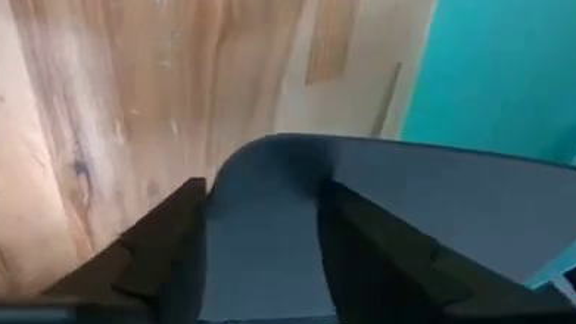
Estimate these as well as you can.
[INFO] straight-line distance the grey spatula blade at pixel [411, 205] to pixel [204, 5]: 74mm
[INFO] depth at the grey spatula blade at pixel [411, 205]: 114mm
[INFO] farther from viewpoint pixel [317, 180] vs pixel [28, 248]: pixel [28, 248]
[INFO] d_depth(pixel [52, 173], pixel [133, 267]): 69mm
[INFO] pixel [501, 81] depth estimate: 147mm
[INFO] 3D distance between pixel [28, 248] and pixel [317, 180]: 105mm
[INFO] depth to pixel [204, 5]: 126mm
